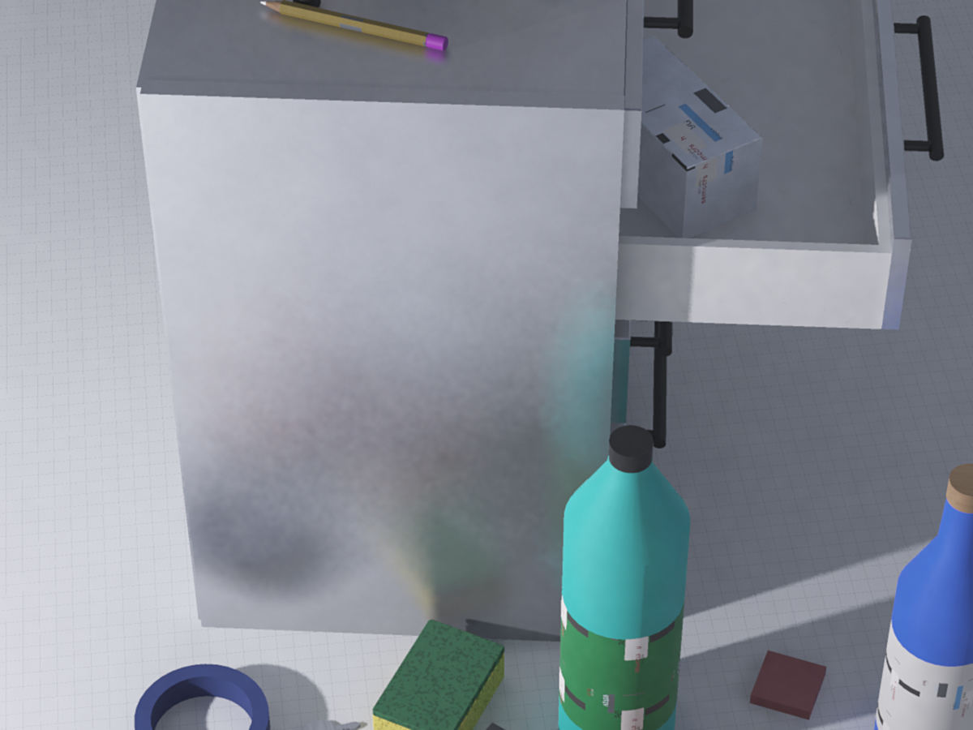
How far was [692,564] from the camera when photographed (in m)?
2.173

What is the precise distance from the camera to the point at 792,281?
1.870 meters

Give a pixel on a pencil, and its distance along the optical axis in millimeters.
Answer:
(359, 24), 1794 millimeters

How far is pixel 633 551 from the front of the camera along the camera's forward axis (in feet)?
6.105

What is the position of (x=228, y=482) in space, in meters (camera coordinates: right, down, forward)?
(-0.190, 0.086, 2.009)

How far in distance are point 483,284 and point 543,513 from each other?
23.3 cm

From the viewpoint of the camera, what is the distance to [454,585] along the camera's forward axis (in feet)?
6.813

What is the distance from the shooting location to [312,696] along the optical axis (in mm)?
2079

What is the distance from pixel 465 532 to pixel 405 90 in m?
0.412

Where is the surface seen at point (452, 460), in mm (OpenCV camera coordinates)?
(-25, 69, 1979)

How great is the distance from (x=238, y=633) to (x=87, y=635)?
0.118 metres

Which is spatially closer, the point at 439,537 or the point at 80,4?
the point at 439,537

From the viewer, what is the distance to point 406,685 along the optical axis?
204.0 cm

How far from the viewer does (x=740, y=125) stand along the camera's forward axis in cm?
194.1

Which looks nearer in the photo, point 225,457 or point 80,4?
point 225,457

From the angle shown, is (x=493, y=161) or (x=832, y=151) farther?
(x=832, y=151)

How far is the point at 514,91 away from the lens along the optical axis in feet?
5.761

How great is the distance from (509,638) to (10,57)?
0.871 m

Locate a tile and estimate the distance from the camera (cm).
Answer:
(788,684), 207.4 cm
